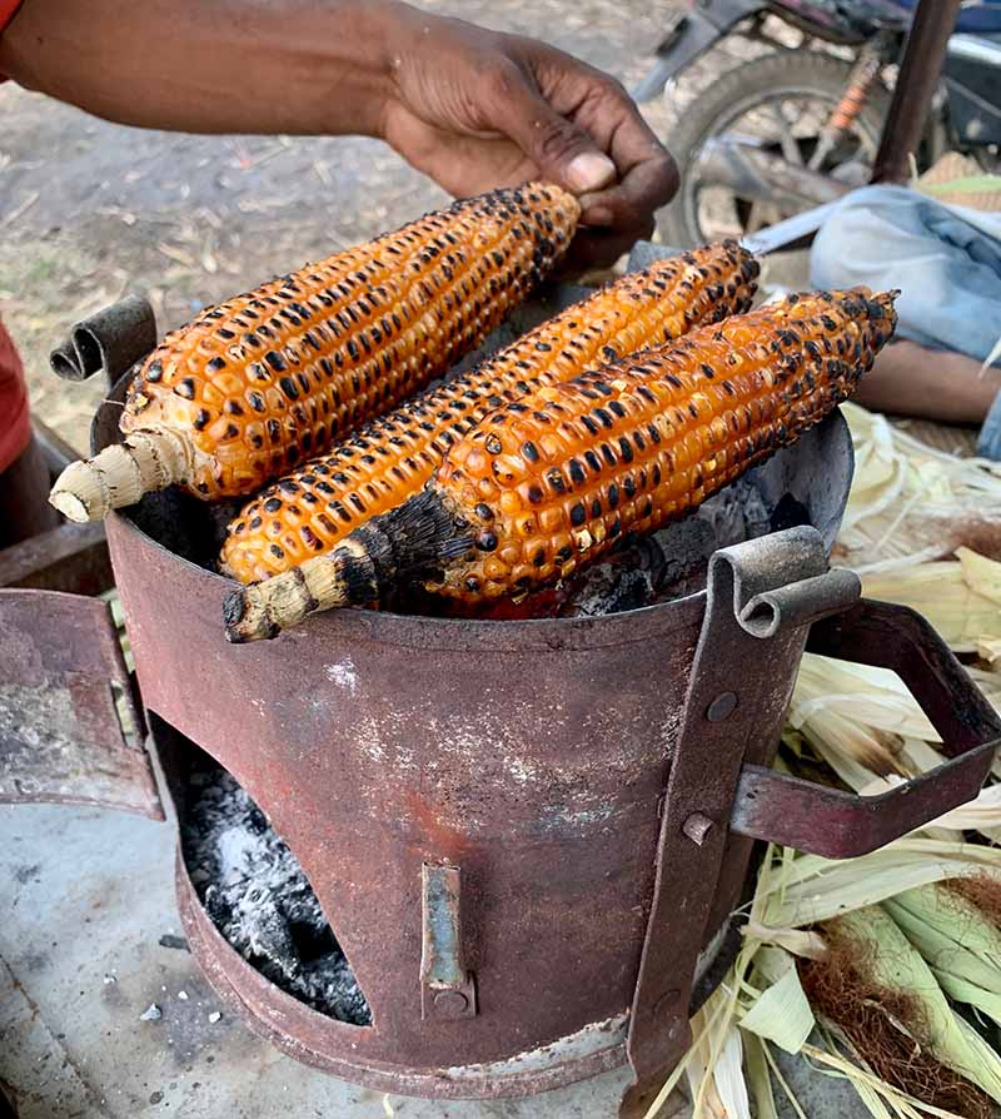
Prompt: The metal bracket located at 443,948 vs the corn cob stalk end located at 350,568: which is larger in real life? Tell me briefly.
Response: The bigger one is the corn cob stalk end.

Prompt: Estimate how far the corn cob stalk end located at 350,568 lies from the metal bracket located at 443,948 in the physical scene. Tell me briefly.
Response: 14.4 centimetres

